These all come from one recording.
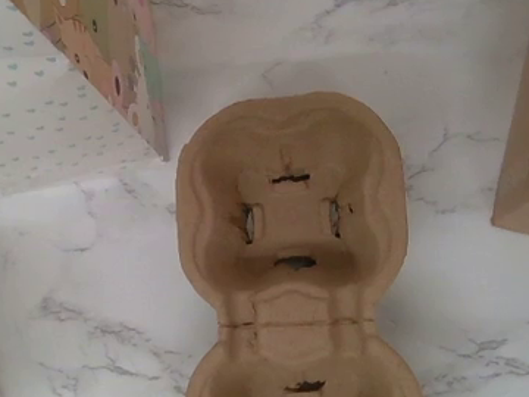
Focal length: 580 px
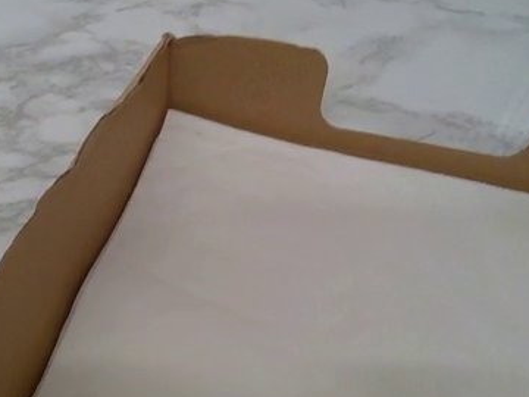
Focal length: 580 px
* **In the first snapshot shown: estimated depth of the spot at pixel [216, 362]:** 0.262 m
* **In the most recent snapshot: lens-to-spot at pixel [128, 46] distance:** 0.314 m
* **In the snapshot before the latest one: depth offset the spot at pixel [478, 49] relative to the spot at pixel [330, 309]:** 0.078 m
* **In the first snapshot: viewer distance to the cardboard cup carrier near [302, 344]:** 0.260 m
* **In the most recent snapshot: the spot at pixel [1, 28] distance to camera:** 0.314 m
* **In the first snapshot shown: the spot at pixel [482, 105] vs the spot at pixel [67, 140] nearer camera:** the spot at pixel [67, 140]
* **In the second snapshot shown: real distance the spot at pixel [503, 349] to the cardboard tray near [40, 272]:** 0.143 m
